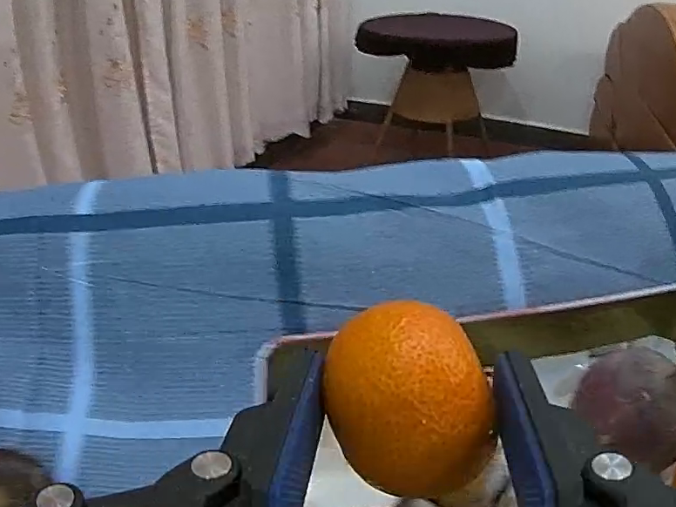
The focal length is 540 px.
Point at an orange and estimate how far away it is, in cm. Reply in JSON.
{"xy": [407, 394], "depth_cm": 10.1}
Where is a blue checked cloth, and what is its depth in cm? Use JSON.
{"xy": [87, 327], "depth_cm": 22.0}
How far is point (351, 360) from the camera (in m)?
0.107
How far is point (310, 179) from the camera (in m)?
0.274
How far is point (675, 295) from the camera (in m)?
0.223
